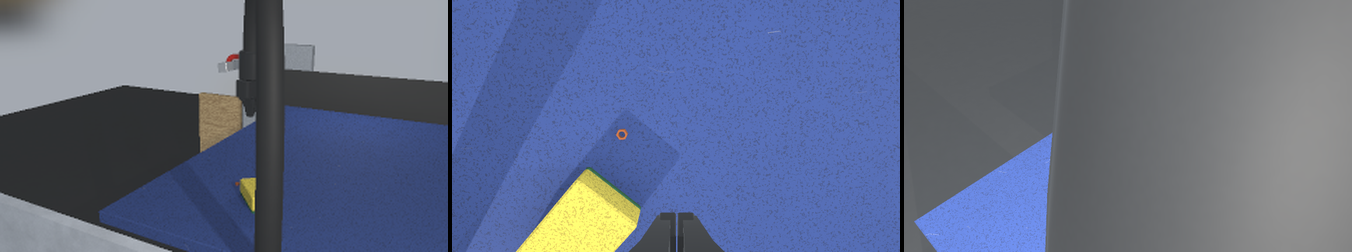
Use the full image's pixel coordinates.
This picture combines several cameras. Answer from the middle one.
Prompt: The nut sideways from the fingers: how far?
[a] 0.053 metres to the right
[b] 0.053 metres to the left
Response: [b]

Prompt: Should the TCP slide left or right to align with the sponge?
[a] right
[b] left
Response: [b]

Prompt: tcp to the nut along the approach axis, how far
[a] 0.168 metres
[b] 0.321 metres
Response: [a]

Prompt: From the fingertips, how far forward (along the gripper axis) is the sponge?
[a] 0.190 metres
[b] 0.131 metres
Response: [b]

